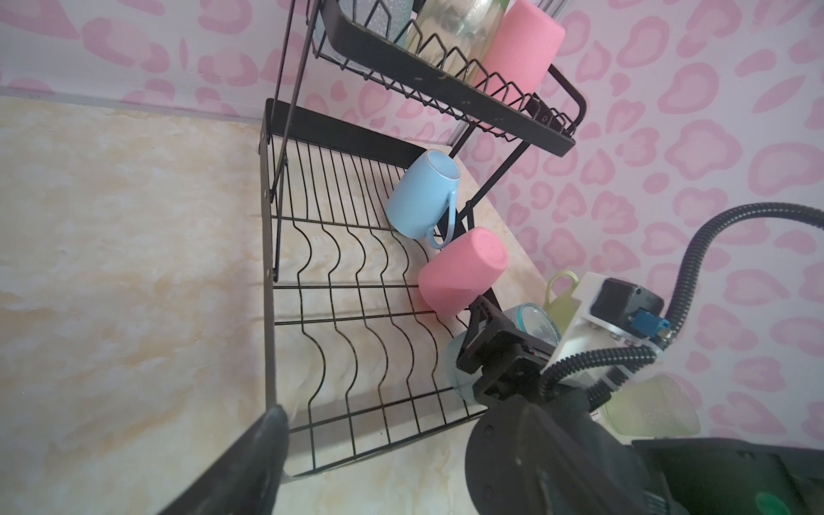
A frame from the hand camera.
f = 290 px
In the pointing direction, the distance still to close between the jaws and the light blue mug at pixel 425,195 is 13 inches.
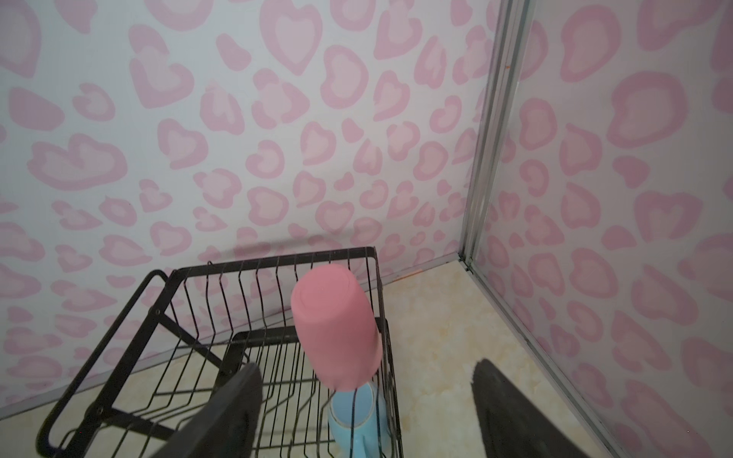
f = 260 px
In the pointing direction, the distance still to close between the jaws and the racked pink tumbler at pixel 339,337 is 4 inches.
